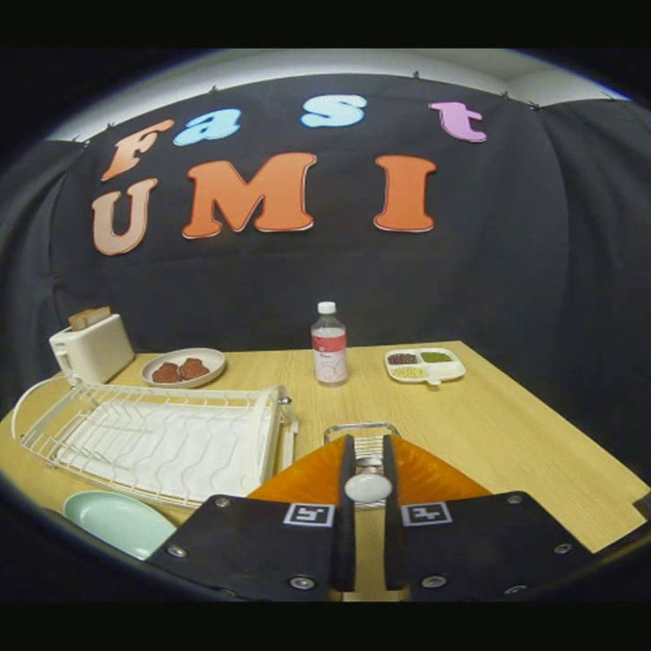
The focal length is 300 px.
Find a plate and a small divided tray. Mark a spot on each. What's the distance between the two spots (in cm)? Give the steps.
Plate: pixel (209, 355), depth ~ 65.2 cm
Small divided tray: pixel (418, 364), depth ~ 62.6 cm
Gap across the image ~ 49.0 cm
Depth gap = 65.2 - 62.6 = 2.6 cm
Distance = sqrt(gap across the image**2 + depth gap**2) = sqrt(49.0**2 + 2.6**2) = 49.1 cm
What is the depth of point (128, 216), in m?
0.612
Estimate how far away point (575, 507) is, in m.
0.215
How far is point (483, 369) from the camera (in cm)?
62.8
